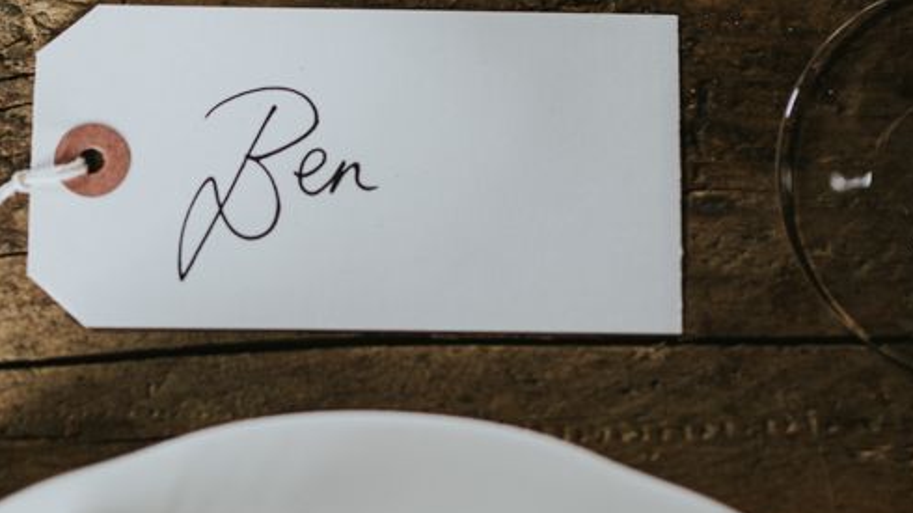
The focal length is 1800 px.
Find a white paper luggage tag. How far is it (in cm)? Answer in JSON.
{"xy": [364, 170], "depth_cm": 33.6}
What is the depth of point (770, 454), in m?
0.328
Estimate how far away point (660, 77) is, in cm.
33.6
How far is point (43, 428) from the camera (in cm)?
33.0
